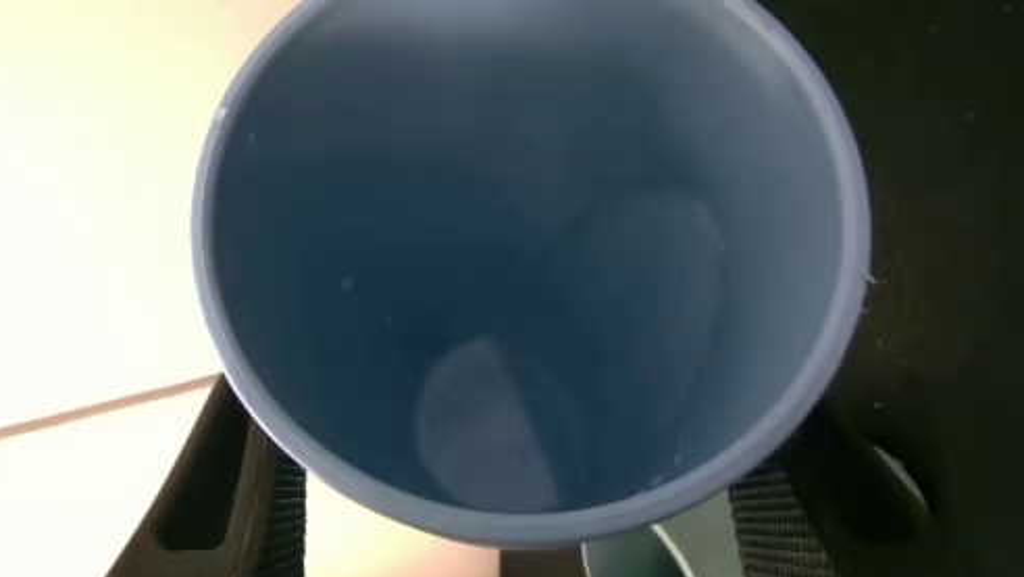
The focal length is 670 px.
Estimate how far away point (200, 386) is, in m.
0.489
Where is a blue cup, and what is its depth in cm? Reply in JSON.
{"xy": [533, 205], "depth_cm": 12.3}
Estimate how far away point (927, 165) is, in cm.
19.8
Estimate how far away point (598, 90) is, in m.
0.099
